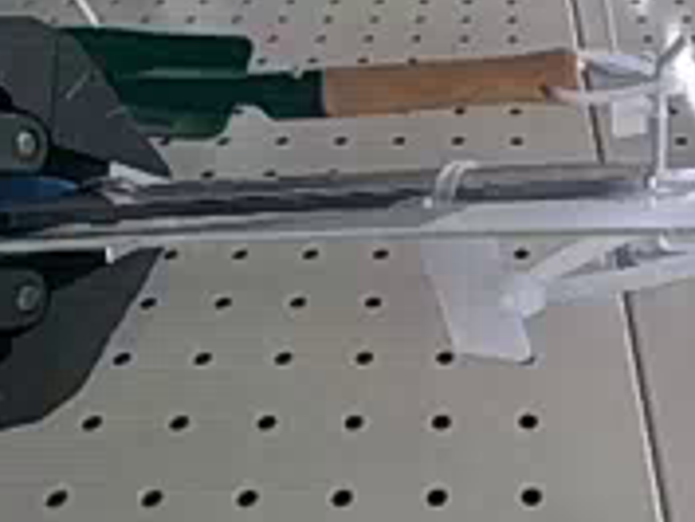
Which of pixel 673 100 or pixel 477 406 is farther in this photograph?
pixel 673 100

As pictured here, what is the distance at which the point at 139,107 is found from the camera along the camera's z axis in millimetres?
300

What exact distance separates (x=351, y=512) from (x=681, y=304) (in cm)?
14.6

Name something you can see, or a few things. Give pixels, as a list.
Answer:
- edge-on scissors pack (316,209)

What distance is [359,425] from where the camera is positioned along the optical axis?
0.965ft

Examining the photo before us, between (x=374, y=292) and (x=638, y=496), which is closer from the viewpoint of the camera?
(x=638, y=496)

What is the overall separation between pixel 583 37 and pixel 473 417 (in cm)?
29.6

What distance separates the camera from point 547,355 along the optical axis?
301 millimetres

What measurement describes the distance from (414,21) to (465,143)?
0.481ft

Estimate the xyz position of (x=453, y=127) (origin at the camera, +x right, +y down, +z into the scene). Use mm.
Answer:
(54, -68, 427)

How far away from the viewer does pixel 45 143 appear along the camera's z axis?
136 mm

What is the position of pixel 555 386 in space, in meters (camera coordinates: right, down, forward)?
(0.072, 0.044, 0.291)

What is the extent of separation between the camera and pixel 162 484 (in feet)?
0.929

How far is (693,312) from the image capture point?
307 millimetres

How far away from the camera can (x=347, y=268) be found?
35.3 cm

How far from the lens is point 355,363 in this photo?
0.311 meters

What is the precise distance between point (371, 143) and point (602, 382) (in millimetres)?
184

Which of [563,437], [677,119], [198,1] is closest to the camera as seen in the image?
[563,437]
